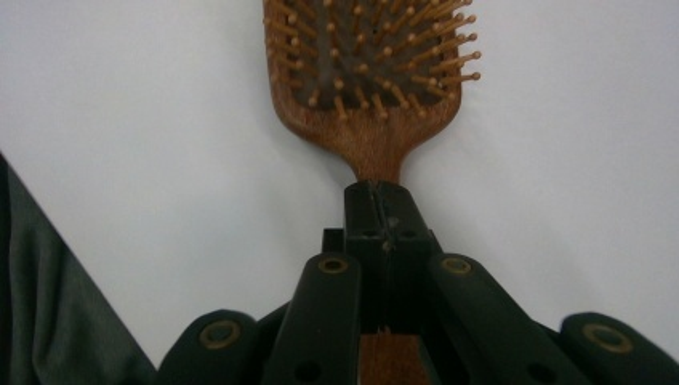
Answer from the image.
Estimate depth: point (165, 127). In cm, please. 14.7 centimeters.
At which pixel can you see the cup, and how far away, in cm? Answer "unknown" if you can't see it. unknown
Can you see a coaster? No.
In this picture, how far from the camera is point (277, 174), in cm? 15.0 centimeters.
How far from the camera would you say the wooden paddle hairbrush at (369, 72) is, in cm? Answer "unknown" if you can't see it. 13.4 centimeters.
